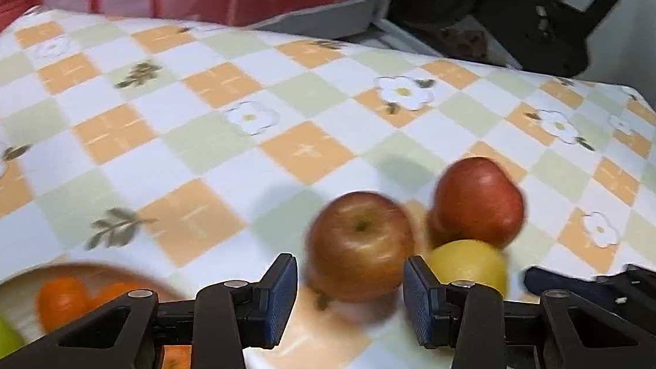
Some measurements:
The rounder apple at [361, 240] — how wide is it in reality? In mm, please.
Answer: 59 mm
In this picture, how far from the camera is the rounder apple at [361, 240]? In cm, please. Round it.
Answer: 22 cm
